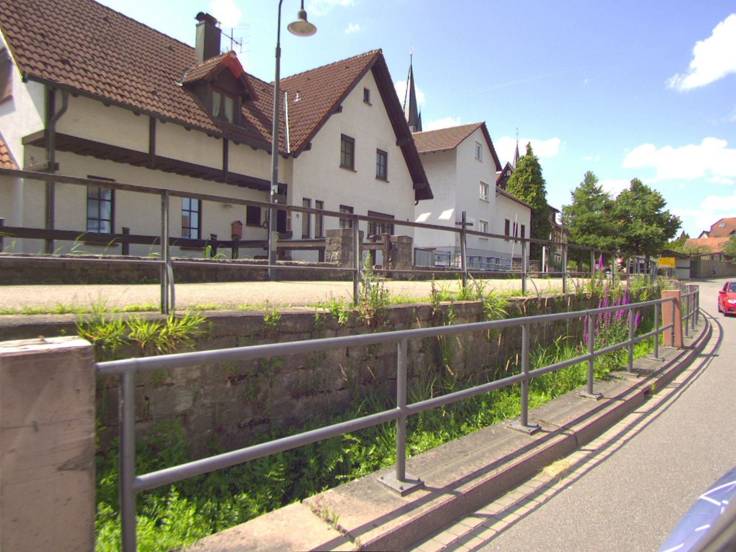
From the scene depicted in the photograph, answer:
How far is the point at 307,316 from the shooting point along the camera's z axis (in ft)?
13.5

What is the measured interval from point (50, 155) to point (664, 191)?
251 ft

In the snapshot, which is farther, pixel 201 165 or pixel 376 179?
pixel 376 179

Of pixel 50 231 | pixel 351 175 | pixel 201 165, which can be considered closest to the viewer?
pixel 50 231

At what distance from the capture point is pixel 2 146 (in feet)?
34.8

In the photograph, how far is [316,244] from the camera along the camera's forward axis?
11.0 m

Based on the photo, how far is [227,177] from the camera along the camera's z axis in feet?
46.7

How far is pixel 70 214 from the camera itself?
433 inches

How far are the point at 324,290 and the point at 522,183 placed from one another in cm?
4475

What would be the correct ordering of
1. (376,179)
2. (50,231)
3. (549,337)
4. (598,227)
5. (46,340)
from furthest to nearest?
(598,227), (376,179), (50,231), (549,337), (46,340)

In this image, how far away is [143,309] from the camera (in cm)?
358

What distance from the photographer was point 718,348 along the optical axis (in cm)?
1000

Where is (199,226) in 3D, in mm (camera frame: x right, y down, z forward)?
(-5328, -1513, 14208)

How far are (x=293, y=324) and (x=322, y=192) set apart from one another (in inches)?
525

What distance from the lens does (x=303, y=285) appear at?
21.9 feet

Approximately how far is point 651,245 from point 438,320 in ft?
262

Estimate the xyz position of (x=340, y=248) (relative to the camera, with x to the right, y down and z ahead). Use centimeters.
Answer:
(-61, -56, 978)

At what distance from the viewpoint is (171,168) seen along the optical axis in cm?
1289

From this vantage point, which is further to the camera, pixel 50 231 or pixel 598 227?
pixel 598 227

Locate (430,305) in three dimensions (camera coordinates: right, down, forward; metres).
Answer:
(0.70, 0.32, 5.22)

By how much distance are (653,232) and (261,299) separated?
73.6 meters

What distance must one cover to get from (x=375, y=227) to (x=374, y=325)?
51.5 ft

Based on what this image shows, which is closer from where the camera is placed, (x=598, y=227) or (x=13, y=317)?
(x=13, y=317)
